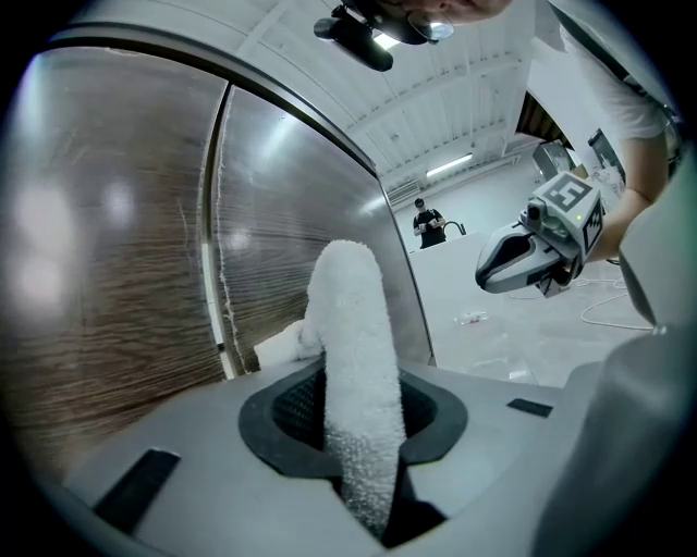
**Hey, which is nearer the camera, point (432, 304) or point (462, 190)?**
Point (432, 304)

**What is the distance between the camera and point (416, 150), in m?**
Roughly 3.07 m

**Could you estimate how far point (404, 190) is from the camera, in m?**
Roughly 4.40 m

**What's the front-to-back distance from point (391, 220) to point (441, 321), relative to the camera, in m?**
Roughly 0.81 m

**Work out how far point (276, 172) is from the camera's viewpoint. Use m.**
Roughly 0.14 m

